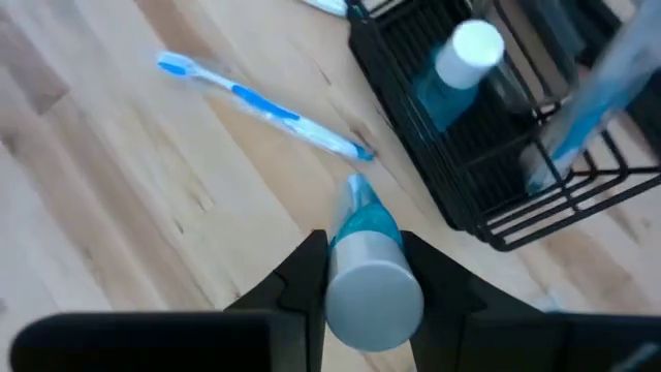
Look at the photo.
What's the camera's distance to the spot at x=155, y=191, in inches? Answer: ~10.9 in.
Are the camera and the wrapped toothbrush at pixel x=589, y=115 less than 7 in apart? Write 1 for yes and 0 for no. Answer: 1
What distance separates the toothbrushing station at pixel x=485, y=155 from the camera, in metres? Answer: ~0.223 m.
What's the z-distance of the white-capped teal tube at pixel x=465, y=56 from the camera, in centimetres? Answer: ~14.0 cm.
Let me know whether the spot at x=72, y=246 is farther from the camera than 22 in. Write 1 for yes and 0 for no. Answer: 0
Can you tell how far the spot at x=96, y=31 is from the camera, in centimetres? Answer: ~28.3 cm.
